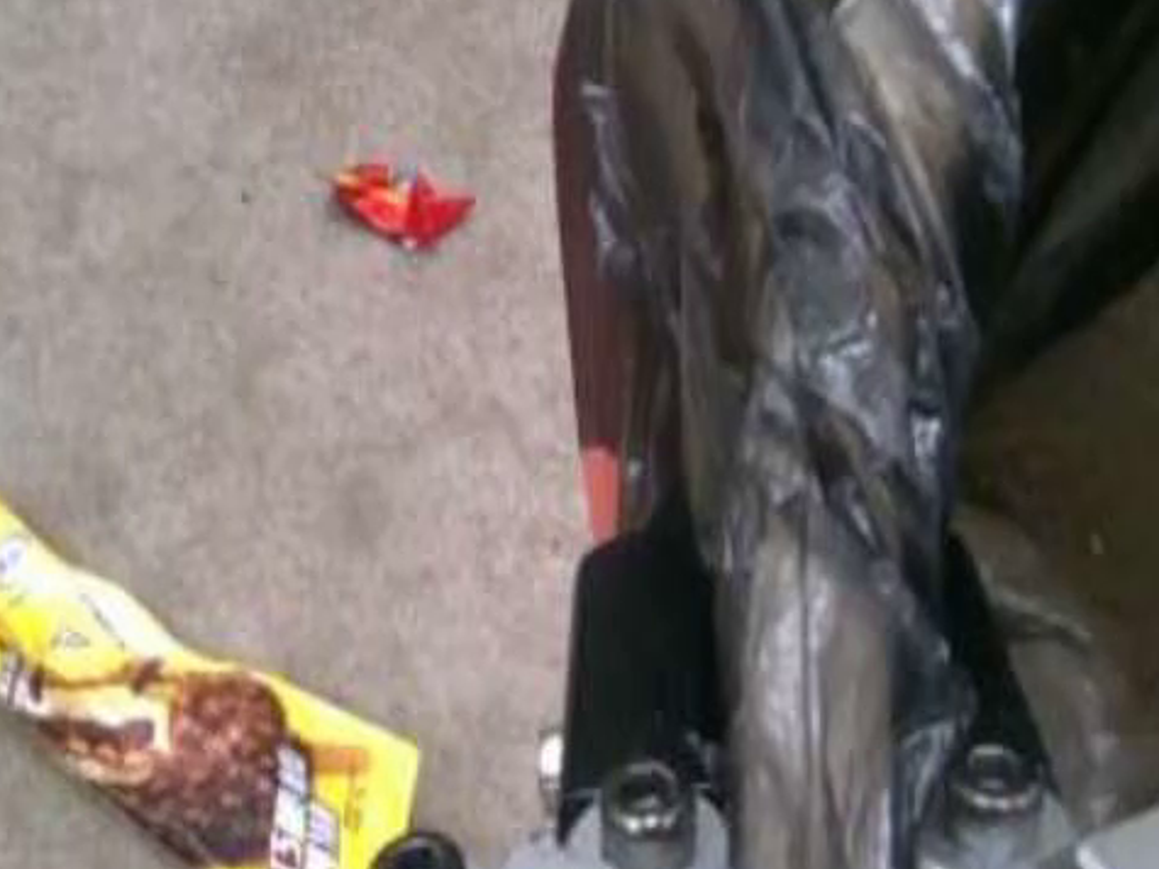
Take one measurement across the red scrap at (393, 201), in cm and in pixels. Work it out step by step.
Physical span ≈ 6.5 cm
Opposite edges: (335, 174), (454, 230)
Span in the image = √((454 - 335)² + (230 - 174)²) = 132 px
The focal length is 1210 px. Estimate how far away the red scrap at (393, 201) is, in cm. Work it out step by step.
Depth = focal length × physical span / span in the image = 1210 × 6.5 / 132 = 59.6 cm
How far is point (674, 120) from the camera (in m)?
0.139
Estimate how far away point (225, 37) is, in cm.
67.1
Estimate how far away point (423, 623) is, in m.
0.509
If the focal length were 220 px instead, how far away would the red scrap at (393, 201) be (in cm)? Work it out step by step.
Depth = focal length × physical span / span in the image = 220 × 6.5 / 132 = 10.8 cm
